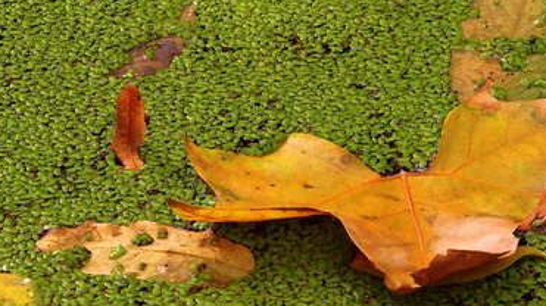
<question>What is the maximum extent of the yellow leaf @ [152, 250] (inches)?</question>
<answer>3.1</answer>
